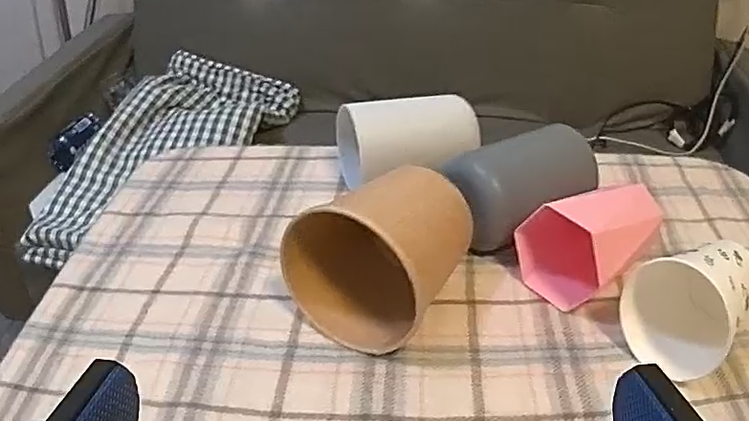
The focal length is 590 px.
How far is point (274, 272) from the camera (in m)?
0.387
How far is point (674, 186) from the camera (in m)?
0.482
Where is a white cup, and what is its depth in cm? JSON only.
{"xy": [679, 303], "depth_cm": 29.2}
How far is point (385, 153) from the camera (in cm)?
43.6
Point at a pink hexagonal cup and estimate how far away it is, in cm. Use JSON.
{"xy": [578, 242], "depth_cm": 34.7}
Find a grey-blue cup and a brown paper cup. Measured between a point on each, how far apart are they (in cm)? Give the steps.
Grey-blue cup: pixel (509, 178), depth ≈ 37.5 cm
Brown paper cup: pixel (365, 260), depth ≈ 37.8 cm
Offset across the image ≈ 10.7 cm
Depth offset = 37.8 − 37.5 = 0.3 cm
Distance = √(offset across the image² + depth offset²) = √(10.7² + 0.3²) = 10.7 cm
